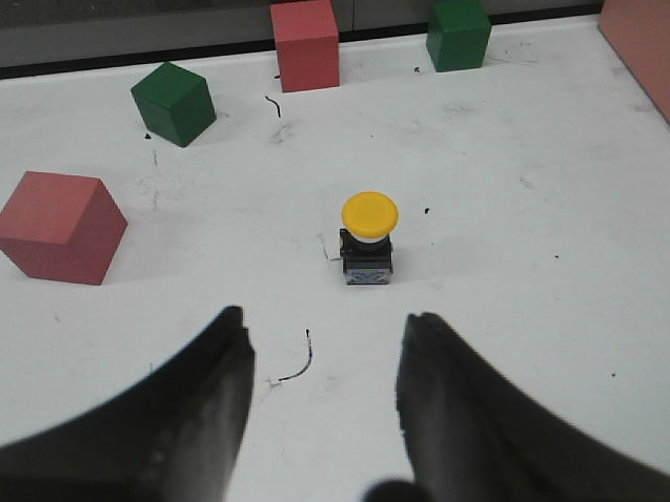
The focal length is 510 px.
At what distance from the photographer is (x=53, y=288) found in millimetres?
402

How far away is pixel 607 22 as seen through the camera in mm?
535

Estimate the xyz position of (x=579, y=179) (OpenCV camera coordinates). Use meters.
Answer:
(0.213, -0.063, 0.451)

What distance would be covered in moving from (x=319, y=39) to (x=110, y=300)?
0.290 meters

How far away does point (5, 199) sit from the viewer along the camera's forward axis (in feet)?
1.482

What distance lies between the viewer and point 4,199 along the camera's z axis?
0.452m

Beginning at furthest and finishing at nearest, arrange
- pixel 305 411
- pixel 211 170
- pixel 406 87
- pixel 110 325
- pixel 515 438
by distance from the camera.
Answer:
pixel 406 87, pixel 211 170, pixel 110 325, pixel 305 411, pixel 515 438

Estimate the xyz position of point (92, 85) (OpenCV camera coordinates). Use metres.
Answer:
(-0.252, -0.172, 0.532)

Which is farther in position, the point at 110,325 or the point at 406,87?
the point at 406,87

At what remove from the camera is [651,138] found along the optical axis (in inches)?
18.64

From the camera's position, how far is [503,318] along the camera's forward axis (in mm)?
381

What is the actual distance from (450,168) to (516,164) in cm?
5.9

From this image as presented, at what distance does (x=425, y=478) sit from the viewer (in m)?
0.105

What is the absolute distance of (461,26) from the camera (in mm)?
490

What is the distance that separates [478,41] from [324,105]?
163 mm

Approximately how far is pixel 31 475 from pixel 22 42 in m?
0.584

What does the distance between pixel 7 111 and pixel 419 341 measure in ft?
1.817

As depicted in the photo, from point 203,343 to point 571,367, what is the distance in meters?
0.328

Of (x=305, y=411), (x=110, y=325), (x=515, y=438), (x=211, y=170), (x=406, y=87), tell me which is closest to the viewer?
(x=515, y=438)

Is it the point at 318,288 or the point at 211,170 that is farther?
the point at 211,170

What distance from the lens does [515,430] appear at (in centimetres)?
7.5

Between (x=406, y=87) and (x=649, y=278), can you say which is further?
(x=406, y=87)

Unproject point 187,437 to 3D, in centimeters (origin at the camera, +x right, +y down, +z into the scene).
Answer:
(-2.1, 2.7, 7.6)
